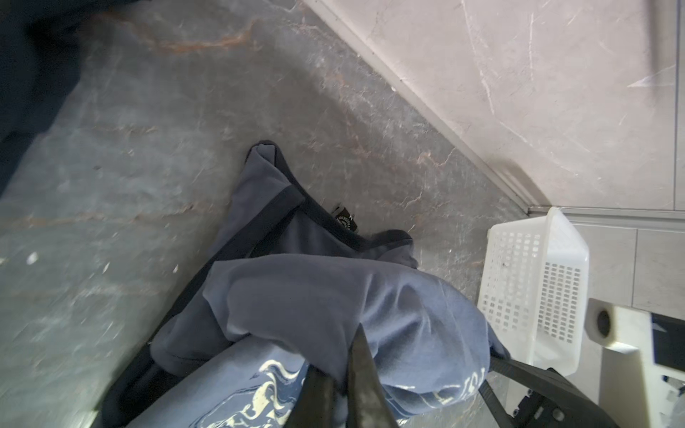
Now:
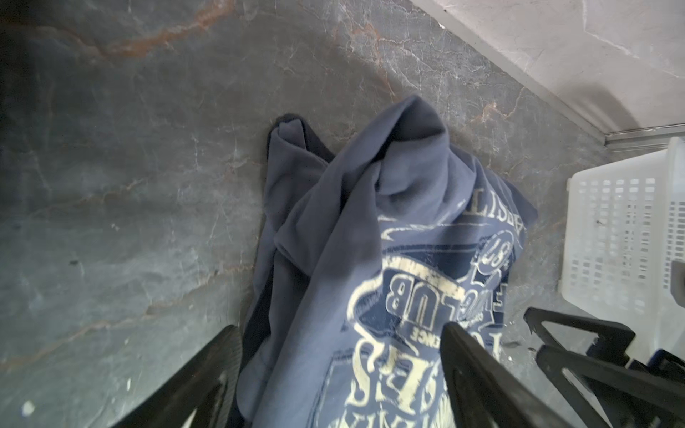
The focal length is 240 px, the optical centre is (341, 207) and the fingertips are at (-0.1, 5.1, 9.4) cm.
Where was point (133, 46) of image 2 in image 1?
[176, 47]
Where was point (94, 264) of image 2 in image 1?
[110, 172]
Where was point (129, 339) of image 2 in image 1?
[116, 234]
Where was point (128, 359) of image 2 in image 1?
[111, 248]
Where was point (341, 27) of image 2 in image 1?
[318, 71]
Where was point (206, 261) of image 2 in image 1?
[186, 197]
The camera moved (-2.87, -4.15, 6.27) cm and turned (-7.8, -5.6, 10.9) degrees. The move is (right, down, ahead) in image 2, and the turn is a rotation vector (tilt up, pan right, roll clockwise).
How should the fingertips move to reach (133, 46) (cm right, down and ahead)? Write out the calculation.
Same point in image 1: (176, 47)
Lens distortion: small, but non-square pixels can throw off triangulation
Estimated depth: about 11.8 cm
Right of the camera: about -10.3 cm
Down from the camera: about -7.4 cm
Offset = (right, down, depth) - fingertips = (-10.3, -7.4, 11.8) - (-0.1, 5.1, 9.4) = (-10.2, -12.5, 2.4) cm
Would closing now pinch that exact spot? no
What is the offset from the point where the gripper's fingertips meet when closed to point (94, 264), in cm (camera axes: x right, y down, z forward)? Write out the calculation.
Same point in image 1: (110, 172)
Lens distortion: small, but non-square pixels can throw off triangulation
Estimated depth: about 11.4 cm
Right of the camera: about -11.8 cm
Down from the camera: about 2.5 cm
Offset = (right, down, depth) - fingertips = (-11.8, 2.5, 11.4) - (-0.1, 5.1, 9.4) = (-11.7, -2.6, 2.0) cm
Would closing now pinch that exact spot? no
